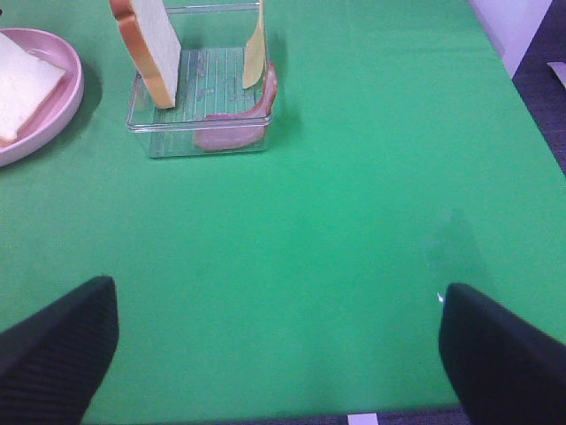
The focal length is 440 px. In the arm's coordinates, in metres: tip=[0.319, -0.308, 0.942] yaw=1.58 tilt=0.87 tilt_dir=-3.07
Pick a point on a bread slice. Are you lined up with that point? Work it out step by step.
Bread slice: pixel (148, 33)
Where the gripper would land if lowered vertically: (297, 392)
Offset right in the image ~ -0.132 m
Offset up in the image ~ 0.305 m
Image right, in the arm's axes = (cos(yaw), sin(yaw)) = (cos(1.58), sin(1.58)) = (-0.009, 1.000)
Image up, in the arm's axes = (-sin(yaw), cos(yaw)) = (-1.000, -0.009)
Move = offset right * image right + offset up * image up = -0.132 * (-0.009, 1.000) + 0.305 * (-1.000, -0.009) = (-0.304, -0.135) m
New position = tip + move = (0.319, -0.308) + (-0.304, -0.135) = (0.015, -0.443) m
Distance to move = sqrt((-0.304)**2 + (-0.135)**2) = 0.333 m
Lined up (within 0.02 m)? 0.333 >= 0.02, so no
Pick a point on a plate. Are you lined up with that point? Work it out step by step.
Plate: pixel (59, 106)
Where the gripper would land if lowered vertically: (297, 392)
Offset right in the image ~ -0.247 m
Offset up in the image ~ 0.283 m
Image right, in the arm's axes = (cos(yaw), sin(yaw)) = (cos(1.58), sin(1.58)) = (-0.009, 1.000)
Image up, in the arm's axes = (-sin(yaw), cos(yaw)) = (-1.000, -0.009)
Move = offset right * image right + offset up * image up = -0.247 * (-0.009, 1.000) + 0.283 * (-1.000, -0.009) = (-0.281, -0.250) m
New position = tip + move = (0.319, -0.308) + (-0.281, -0.250) = (0.038, -0.558) m
Distance to move = sqrt((-0.281)**2 + (-0.250)**2) = 0.376 m
Lined up (within 0.02 m)? 0.376 >= 0.02, so no
